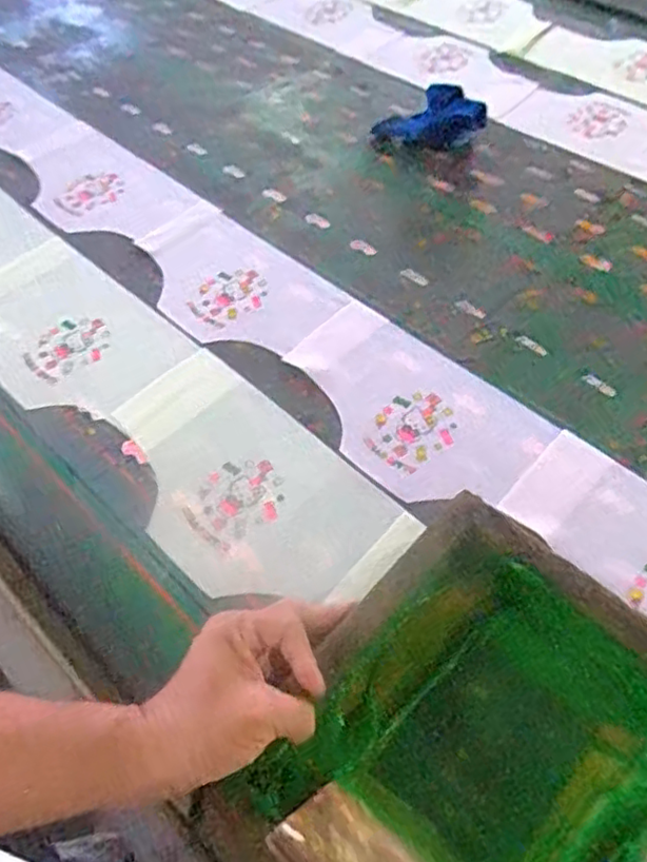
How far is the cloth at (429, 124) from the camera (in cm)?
89.0
